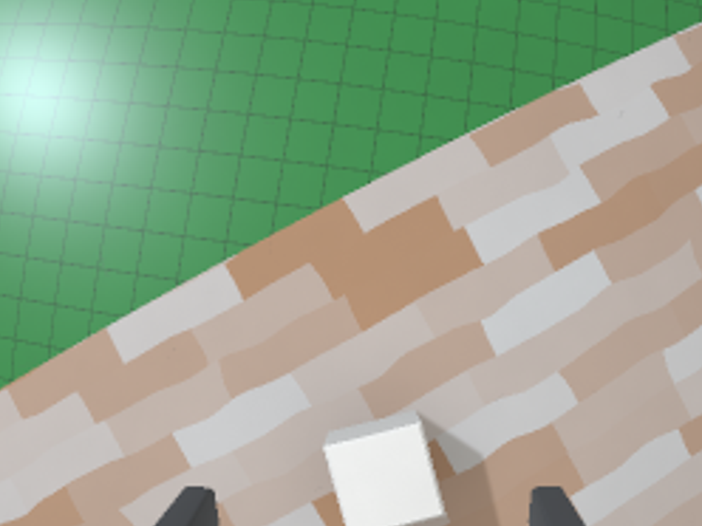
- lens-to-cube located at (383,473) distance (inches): 9.7
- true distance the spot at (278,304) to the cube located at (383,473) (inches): 3.6
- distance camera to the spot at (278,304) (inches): 11.6
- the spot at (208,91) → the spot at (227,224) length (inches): 2.6
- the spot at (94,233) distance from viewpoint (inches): 11.8
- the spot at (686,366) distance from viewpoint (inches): 11.3
